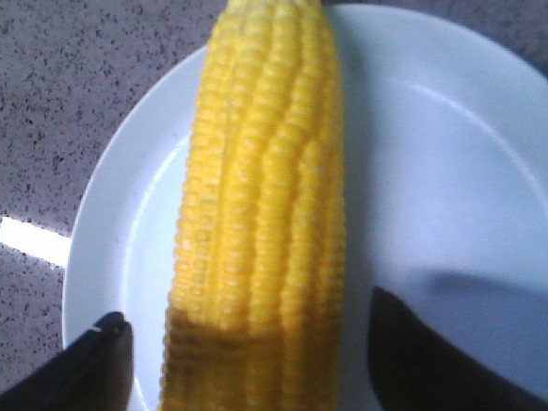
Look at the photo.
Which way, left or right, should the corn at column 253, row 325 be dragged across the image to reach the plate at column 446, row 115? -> right
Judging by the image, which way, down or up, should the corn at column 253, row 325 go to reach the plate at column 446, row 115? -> up
